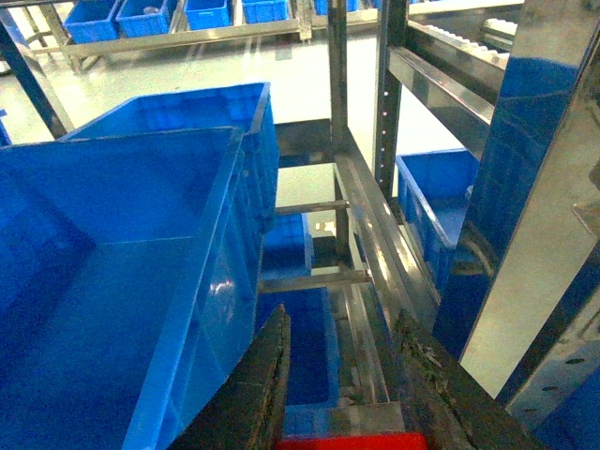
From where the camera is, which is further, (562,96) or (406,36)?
(406,36)

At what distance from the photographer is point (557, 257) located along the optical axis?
0.15m

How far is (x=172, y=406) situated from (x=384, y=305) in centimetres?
32.8

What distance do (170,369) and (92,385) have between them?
252 millimetres

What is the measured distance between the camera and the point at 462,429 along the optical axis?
6.4 cm

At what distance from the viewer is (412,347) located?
0.272 feet

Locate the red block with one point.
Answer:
(342, 441)

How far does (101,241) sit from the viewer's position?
0.56 meters

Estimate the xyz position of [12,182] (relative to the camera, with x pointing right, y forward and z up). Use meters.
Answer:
(-0.387, 0.491, 0.069)

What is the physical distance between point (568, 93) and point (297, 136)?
818mm

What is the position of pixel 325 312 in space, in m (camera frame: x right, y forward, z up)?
(0.040, 0.772, -0.162)

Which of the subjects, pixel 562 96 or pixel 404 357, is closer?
pixel 404 357

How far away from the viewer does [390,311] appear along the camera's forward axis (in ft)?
1.50

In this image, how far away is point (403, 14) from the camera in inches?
28.59

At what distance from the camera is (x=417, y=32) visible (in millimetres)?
711

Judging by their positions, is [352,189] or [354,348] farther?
[354,348]

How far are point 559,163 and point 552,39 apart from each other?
1.54 inches

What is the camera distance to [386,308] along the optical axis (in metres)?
0.46
